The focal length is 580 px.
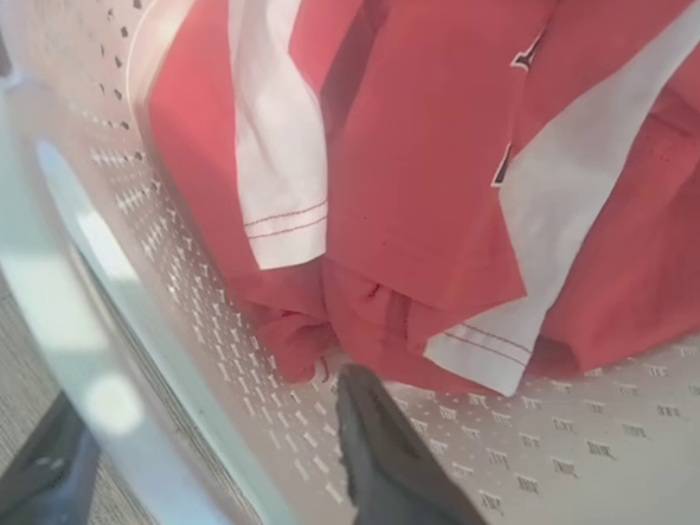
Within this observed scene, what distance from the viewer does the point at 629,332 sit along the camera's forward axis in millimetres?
219

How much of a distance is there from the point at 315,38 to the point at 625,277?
132 millimetres

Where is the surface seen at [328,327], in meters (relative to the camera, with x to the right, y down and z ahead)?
(-0.008, 0.024, 0.217)

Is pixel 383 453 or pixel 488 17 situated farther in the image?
pixel 488 17

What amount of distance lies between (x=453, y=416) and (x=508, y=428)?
0.019 metres

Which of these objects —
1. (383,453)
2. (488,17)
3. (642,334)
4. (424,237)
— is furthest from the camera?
(642,334)

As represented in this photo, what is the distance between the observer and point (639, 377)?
8.48 inches

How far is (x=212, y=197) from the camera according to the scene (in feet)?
0.622

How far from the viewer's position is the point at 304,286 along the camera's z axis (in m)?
0.209

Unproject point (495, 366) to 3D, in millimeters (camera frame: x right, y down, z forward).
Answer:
(50, 37, 215)

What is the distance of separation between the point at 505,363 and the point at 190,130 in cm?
13.4

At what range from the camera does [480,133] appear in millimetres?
186

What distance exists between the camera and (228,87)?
0.604ft

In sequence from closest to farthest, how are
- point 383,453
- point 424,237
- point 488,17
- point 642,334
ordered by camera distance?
1. point 383,453
2. point 488,17
3. point 424,237
4. point 642,334

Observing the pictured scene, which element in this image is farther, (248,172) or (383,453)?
(248,172)

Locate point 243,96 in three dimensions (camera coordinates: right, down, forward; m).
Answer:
(-0.034, -0.052, 0.185)

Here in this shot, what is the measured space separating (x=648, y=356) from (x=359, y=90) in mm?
139

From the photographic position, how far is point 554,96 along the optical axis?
7.10 inches

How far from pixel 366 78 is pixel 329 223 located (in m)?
0.046

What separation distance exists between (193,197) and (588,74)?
119mm

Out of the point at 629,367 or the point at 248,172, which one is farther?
the point at 629,367

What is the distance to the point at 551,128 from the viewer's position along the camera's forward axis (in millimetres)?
184

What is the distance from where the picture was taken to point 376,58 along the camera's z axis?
182 millimetres
